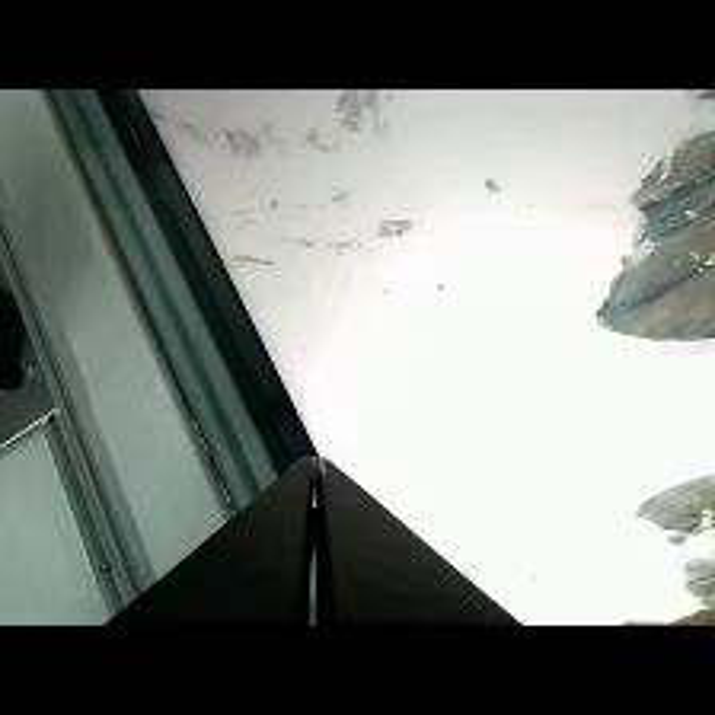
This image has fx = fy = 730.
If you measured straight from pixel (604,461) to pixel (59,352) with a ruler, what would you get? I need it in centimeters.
~40.2 centimeters
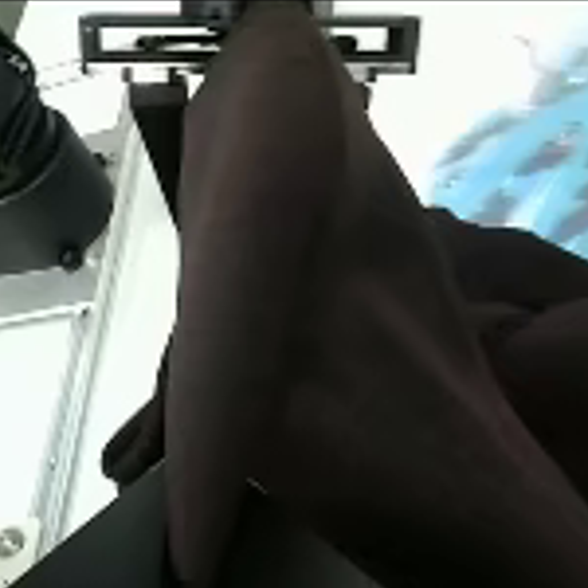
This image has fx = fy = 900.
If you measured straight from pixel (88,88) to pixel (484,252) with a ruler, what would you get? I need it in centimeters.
~44.6 centimeters
